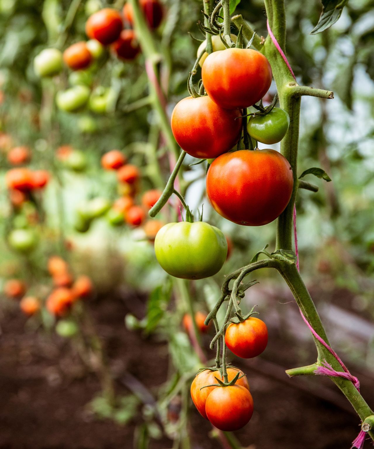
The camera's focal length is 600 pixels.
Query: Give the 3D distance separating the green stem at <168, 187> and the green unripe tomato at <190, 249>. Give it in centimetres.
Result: 6 centimetres
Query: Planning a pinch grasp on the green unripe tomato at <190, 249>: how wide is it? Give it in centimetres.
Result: 6 centimetres
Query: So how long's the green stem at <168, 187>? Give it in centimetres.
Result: 6 centimetres
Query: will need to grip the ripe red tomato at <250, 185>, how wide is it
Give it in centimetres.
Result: 7 centimetres
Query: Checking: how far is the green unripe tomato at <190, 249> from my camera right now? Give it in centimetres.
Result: 53 centimetres
